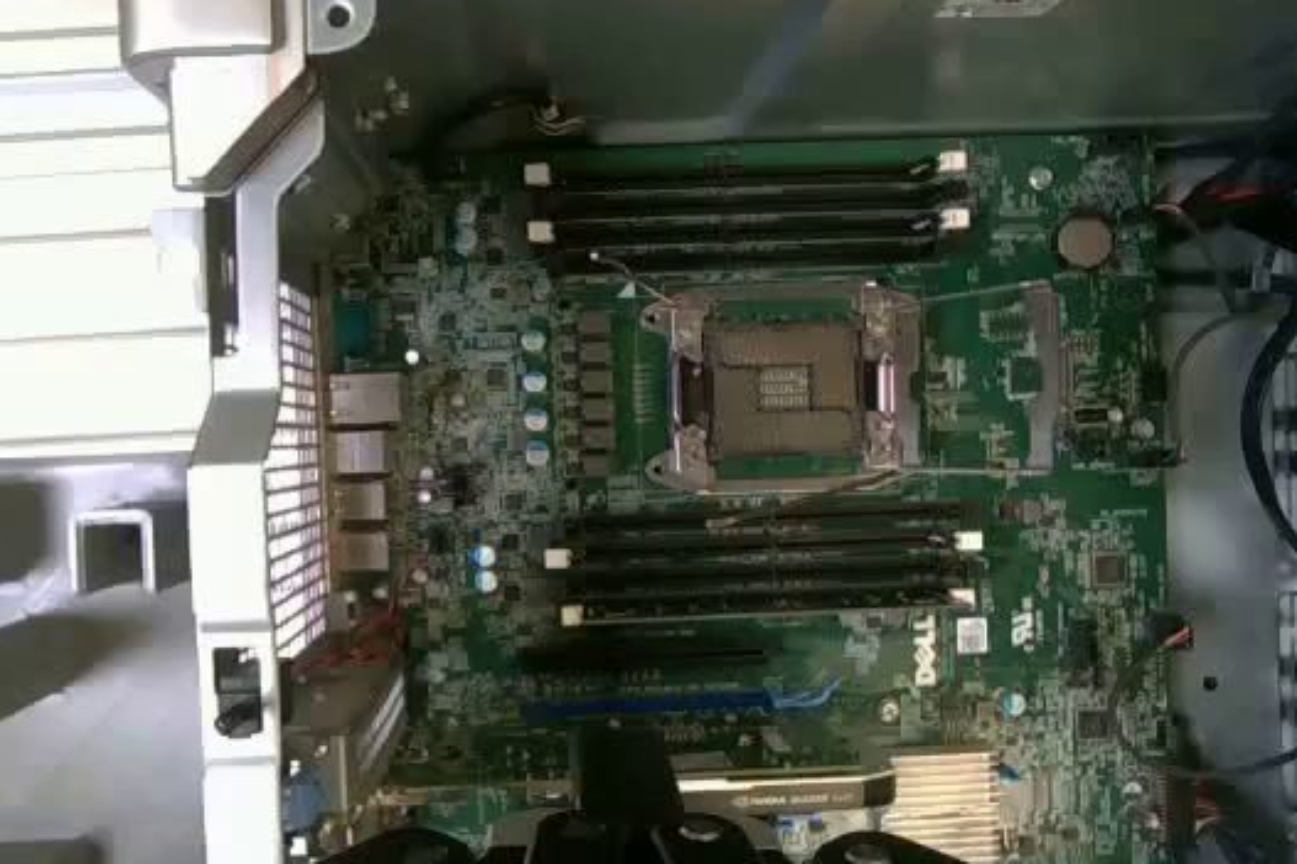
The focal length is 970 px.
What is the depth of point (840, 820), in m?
0.353
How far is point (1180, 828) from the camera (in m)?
0.362
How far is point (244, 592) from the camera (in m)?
0.207
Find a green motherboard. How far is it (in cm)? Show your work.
Position in the image: (993, 473)
Edges: (389, 550), (1161, 530)
Apparent span = sqrt((1161 - 389)^2 + (550 - 530)^2) = 772 px
Actual span ≈ 29.0 cm
Depth = focal length * actual span / apparent span = 970 * 29.0 / 772 = 36.4 cm
